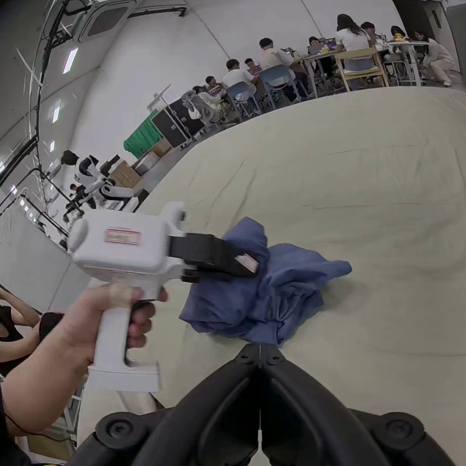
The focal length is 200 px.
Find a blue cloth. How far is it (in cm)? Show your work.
Pixel: (263, 308)
Edges: (244, 338), (287, 243)
Apparent size = sqrt((287 - 244)**2 + (338 - 243)**2) = 104 px
Physical size ~ 16.0 cm
Distance from the camera = focal length * physical size / apparent size = 200 * 16.0 / 104 = 30.8 cm
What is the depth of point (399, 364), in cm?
18.2
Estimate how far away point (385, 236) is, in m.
0.283
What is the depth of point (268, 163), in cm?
60.1
